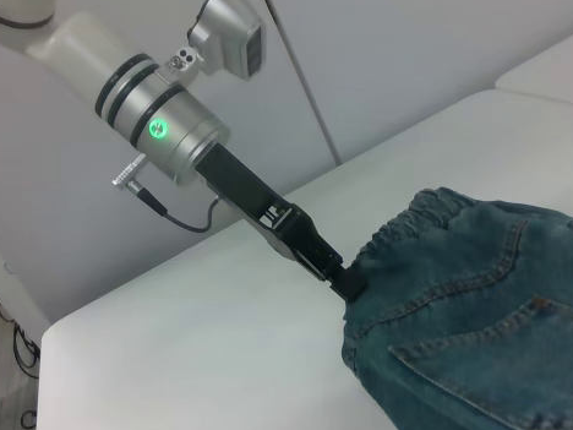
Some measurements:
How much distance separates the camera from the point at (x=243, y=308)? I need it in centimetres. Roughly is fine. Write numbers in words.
Sixty-seven centimetres

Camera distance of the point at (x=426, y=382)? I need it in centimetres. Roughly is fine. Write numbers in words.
Forty-five centimetres

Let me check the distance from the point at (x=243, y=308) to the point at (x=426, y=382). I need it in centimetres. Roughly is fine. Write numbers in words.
Twenty-six centimetres

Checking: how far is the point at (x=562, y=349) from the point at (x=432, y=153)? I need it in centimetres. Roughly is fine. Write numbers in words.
Thirty-eight centimetres

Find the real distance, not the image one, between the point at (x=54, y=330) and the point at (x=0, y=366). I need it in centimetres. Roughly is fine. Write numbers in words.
Two hundred eight centimetres

